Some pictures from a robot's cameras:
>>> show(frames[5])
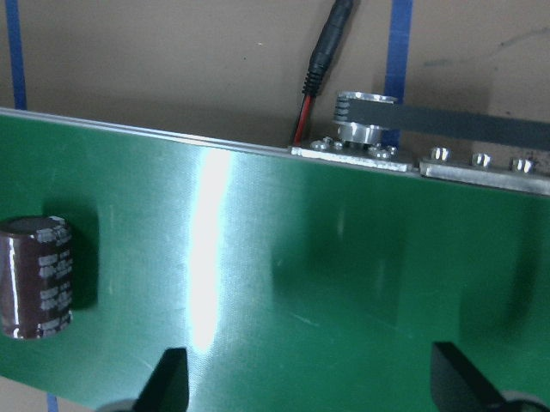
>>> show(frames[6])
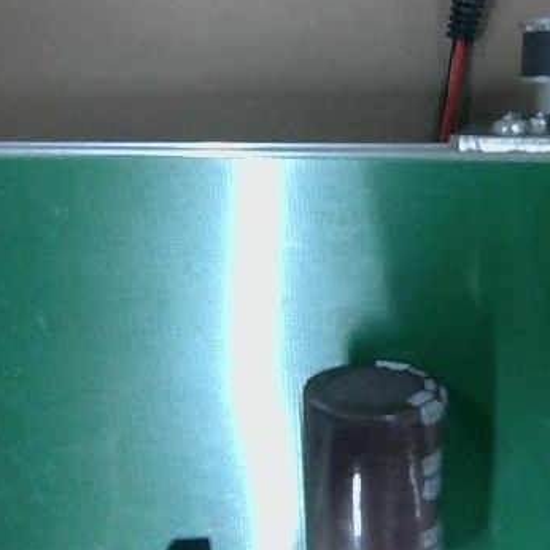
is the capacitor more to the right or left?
right
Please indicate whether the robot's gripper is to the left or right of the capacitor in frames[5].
right
